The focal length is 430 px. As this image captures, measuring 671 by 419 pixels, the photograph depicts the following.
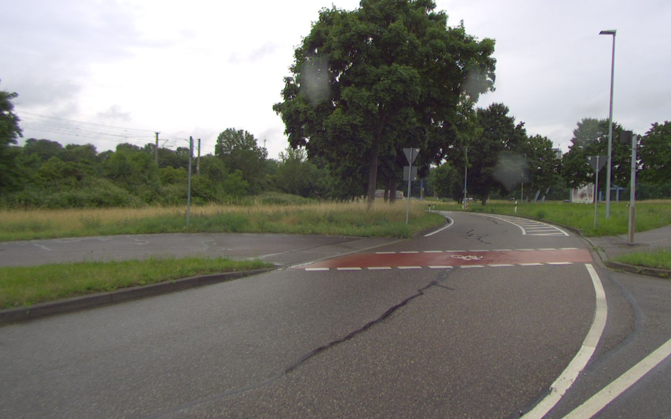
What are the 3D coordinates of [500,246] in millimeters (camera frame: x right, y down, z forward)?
(5077, 1081, 13149)

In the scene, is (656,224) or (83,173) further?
(83,173)

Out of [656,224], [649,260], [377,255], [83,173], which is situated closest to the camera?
[649,260]

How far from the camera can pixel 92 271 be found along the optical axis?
740cm

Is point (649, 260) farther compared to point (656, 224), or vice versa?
point (656, 224)

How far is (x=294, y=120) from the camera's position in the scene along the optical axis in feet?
67.3

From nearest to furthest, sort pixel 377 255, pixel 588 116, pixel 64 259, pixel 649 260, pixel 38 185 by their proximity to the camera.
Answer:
1. pixel 649 260
2. pixel 64 259
3. pixel 377 255
4. pixel 38 185
5. pixel 588 116

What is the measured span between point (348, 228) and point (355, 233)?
1.11 feet

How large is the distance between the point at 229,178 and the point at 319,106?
52.3m

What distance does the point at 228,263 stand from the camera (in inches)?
341

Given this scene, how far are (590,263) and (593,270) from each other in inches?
36.5

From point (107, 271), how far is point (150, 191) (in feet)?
158

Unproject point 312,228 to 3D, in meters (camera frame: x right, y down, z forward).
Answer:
(-0.85, 0.67, 15.94)

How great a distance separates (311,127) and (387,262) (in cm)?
1076

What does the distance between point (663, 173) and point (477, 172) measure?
28839 millimetres

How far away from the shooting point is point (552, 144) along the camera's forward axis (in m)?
72.7

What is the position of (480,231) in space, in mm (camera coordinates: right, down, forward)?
(6172, 917, 18191)

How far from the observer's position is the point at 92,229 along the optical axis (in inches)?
520

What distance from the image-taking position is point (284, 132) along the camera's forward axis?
2218cm

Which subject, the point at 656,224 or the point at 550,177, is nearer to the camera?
the point at 656,224

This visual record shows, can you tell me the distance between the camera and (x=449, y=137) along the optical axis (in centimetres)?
3084

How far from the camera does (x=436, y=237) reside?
52.6 ft

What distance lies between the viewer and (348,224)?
1747 cm
